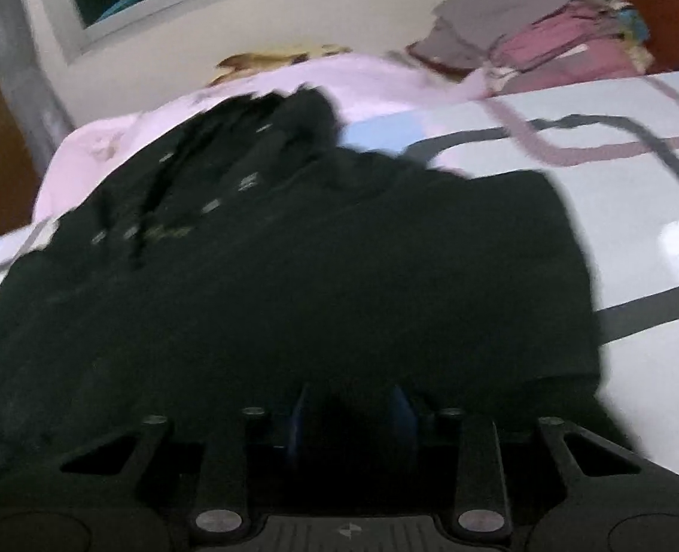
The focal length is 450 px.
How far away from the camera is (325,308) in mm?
239

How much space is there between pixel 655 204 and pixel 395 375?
0.761 feet

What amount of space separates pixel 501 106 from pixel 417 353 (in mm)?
323

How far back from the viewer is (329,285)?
249mm

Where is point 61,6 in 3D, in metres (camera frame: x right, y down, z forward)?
(-1.073, -1.037, 1.237)

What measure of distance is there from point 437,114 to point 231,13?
133.8 cm

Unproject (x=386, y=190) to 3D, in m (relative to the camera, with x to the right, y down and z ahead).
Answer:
(0.031, -0.057, 0.291)

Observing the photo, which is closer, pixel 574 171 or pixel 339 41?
pixel 574 171

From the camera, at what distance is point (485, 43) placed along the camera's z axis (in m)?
1.050

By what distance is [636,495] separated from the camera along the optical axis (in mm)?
53

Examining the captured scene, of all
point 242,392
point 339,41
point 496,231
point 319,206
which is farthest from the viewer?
point 339,41

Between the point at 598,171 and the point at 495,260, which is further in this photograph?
the point at 598,171

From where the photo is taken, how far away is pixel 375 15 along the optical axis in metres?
1.444

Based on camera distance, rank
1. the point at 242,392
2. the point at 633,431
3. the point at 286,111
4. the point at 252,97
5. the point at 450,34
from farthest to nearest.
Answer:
the point at 450,34, the point at 252,97, the point at 286,111, the point at 242,392, the point at 633,431

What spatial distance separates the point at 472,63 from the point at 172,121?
0.846 metres

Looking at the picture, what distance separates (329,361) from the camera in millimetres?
214

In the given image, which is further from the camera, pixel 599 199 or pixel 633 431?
pixel 599 199

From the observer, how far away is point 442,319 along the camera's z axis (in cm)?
21.5

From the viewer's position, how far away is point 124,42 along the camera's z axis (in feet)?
4.538

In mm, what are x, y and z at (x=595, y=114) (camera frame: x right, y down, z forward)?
(249, -161, 368)

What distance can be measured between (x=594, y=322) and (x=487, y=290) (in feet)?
0.192

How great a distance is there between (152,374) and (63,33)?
175.0 cm

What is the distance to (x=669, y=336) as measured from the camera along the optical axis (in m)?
0.187
